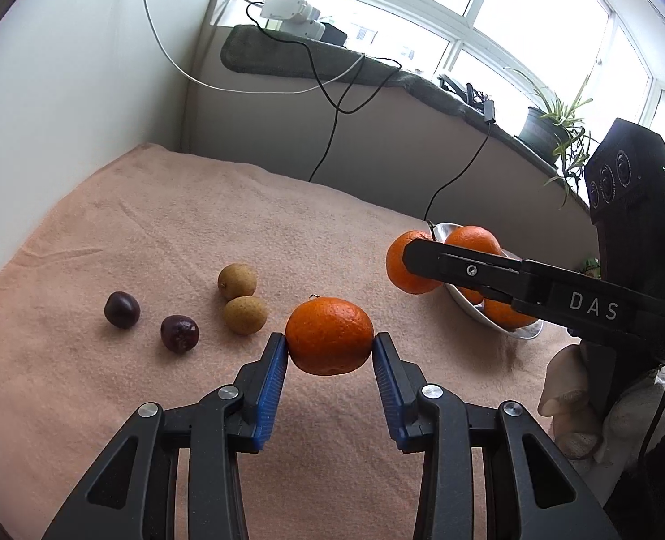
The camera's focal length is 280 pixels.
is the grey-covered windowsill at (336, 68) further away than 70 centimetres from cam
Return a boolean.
False

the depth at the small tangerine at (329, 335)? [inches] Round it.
4 inches

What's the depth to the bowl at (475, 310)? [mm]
221 millimetres

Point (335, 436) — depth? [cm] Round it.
14 centimetres

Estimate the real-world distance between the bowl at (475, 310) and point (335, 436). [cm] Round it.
16 centimetres

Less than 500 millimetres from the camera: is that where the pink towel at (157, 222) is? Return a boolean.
True

